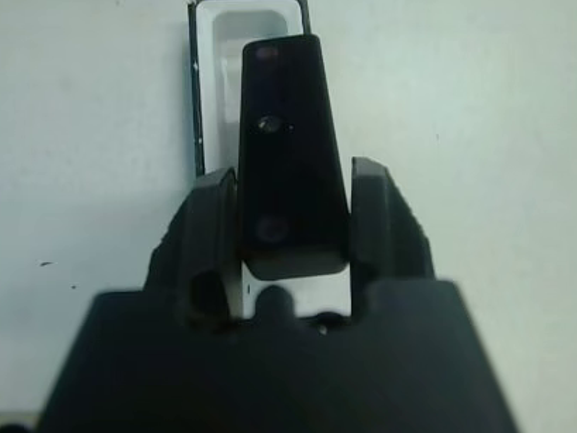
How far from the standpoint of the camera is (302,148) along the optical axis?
0.11 m

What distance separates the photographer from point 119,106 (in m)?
0.17

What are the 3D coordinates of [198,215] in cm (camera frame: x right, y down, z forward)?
(-2.0, 0.0, 9.2)

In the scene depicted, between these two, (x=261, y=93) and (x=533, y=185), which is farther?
(x=533, y=185)

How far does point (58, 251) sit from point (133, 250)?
2.8 cm

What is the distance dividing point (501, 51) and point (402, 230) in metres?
0.15

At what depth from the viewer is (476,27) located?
19.2 cm

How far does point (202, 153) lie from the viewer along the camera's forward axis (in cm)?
15.0

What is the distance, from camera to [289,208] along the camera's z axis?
102 mm

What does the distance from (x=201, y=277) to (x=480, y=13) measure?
0.19m

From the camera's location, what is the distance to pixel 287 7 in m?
0.16

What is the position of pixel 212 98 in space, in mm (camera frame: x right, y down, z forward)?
(-28, -44, 154)

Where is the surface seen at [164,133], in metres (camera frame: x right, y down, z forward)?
(-0.052, -0.035, 0.173)

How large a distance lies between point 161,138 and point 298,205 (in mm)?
94

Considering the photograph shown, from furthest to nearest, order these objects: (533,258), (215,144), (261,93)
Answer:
(533,258) → (215,144) → (261,93)

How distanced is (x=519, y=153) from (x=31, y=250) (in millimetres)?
204

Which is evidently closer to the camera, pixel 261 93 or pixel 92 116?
pixel 261 93

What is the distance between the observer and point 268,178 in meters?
0.11

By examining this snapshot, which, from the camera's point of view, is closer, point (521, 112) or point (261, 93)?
point (261, 93)

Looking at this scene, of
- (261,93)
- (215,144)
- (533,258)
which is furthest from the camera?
(533,258)

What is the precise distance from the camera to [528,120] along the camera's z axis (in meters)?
0.18

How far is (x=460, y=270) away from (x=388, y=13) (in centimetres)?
12.1

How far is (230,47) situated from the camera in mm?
168
